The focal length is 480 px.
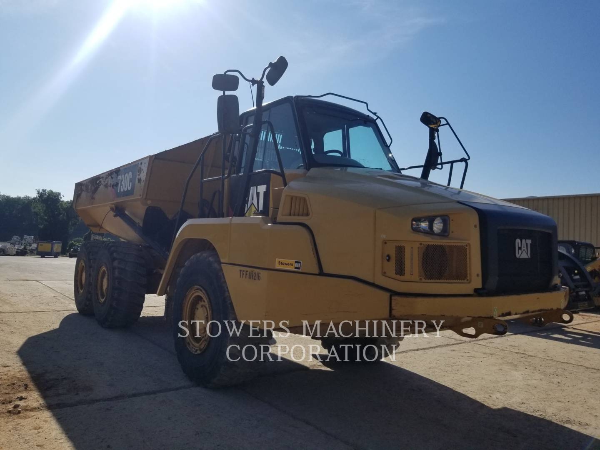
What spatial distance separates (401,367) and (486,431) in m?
1.85

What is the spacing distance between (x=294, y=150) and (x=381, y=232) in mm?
1575

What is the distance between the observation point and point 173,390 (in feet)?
13.9

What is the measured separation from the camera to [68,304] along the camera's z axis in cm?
920

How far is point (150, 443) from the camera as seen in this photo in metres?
3.13

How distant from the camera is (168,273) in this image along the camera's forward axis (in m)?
5.24

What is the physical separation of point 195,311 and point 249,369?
0.90 metres

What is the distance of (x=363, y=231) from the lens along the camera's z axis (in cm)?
327

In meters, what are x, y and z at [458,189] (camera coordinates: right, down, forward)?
(1.40, -0.31, 4.23)

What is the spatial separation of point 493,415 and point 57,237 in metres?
75.5

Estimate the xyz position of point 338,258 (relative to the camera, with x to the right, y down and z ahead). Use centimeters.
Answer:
(27, 24, 338)

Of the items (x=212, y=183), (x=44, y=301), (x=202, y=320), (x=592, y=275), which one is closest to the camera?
(x=202, y=320)

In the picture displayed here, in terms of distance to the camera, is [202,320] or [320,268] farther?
[202,320]

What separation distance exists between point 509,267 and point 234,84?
277cm

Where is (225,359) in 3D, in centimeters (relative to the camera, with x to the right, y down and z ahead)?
(-63, 113, 402)

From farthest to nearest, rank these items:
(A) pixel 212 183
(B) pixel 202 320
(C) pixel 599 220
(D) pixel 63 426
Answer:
1. (C) pixel 599 220
2. (A) pixel 212 183
3. (B) pixel 202 320
4. (D) pixel 63 426

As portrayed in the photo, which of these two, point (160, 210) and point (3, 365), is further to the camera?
point (160, 210)

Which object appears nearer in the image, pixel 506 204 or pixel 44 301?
pixel 506 204

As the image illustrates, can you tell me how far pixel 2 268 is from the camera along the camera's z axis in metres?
17.8

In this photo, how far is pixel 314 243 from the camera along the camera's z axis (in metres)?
3.53

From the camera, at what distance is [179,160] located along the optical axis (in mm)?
7004

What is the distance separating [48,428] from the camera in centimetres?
331

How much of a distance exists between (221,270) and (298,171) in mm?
1102
